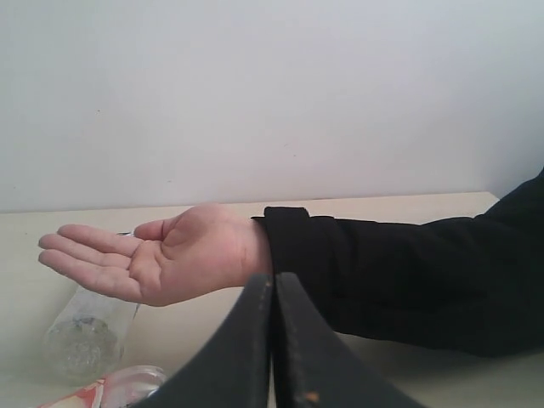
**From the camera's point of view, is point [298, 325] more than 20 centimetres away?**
no

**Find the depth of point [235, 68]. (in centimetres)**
57.9 centimetres

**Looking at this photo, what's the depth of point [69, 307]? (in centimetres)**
37.7 centimetres

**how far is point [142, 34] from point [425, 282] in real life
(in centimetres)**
46.5 centimetres

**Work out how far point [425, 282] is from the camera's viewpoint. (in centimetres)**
27.5 centimetres

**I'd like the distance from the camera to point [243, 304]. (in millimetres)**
95 millimetres

